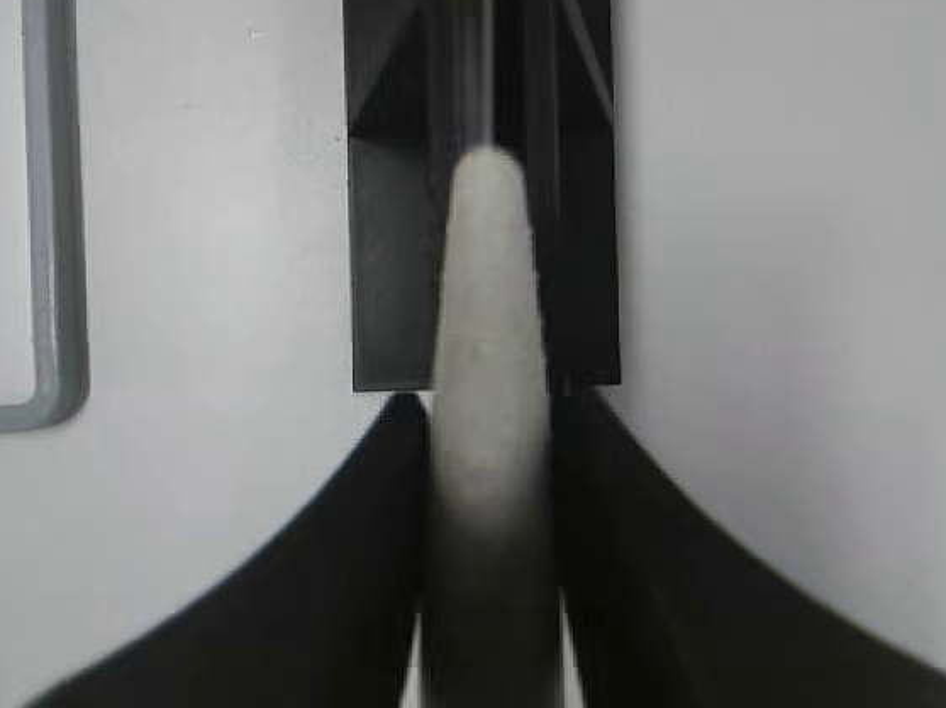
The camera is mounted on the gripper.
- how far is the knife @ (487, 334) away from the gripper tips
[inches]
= 0.8
